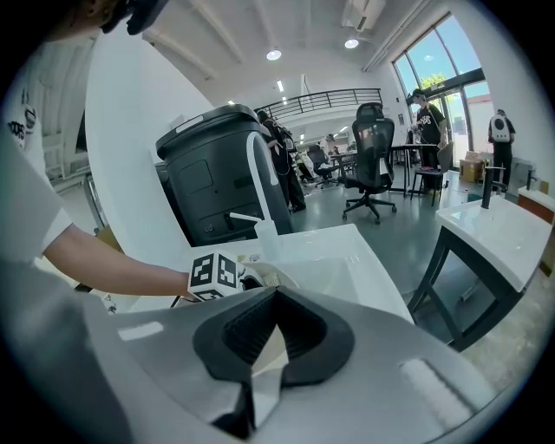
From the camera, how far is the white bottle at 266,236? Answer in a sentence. It's about 0.34 m away.
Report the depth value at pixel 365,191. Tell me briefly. 1.38 m.
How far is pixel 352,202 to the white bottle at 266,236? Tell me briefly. Estimated: 1.70 m.
